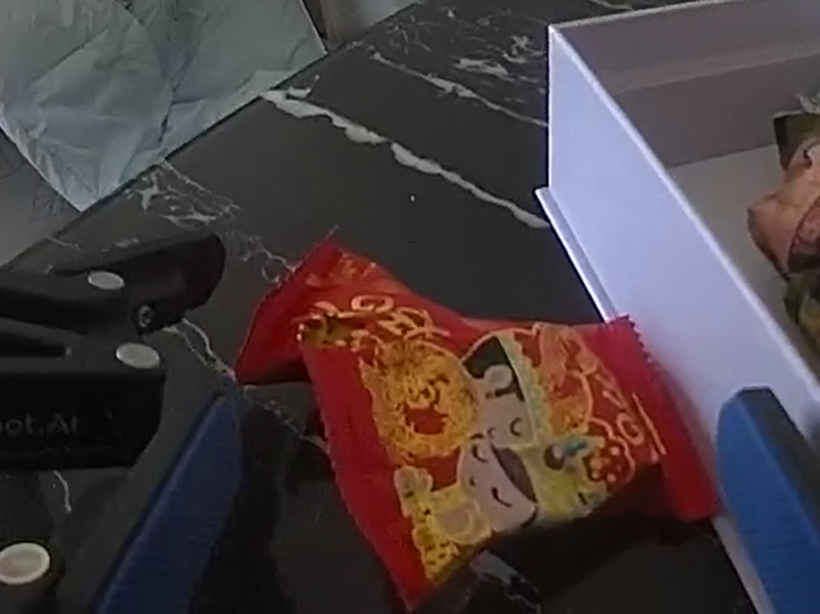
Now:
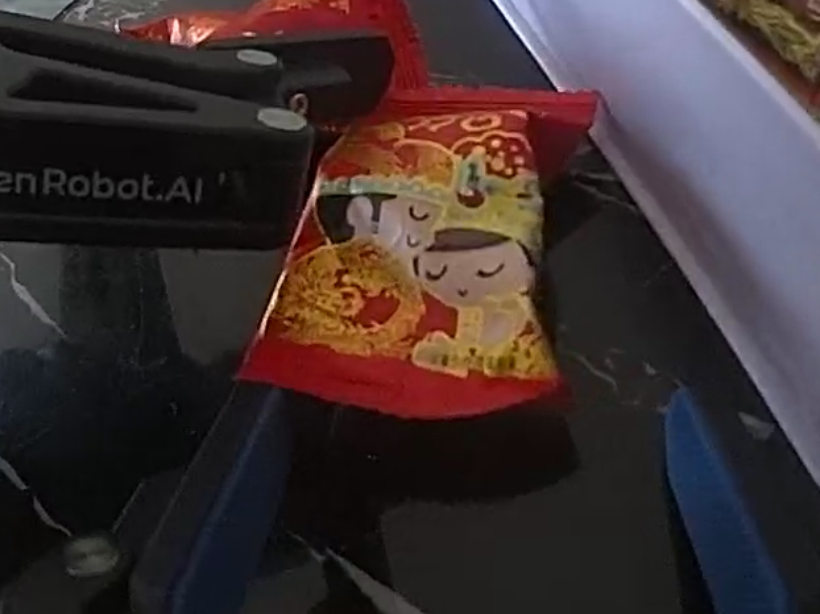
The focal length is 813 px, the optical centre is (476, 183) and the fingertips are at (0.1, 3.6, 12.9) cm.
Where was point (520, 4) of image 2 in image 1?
[613, 295]
